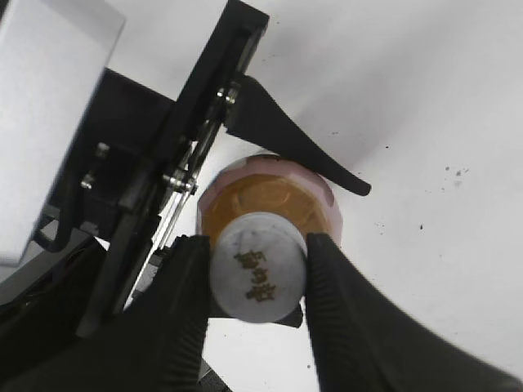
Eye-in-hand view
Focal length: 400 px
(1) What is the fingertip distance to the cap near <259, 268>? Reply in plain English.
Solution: Roughly 13 mm.
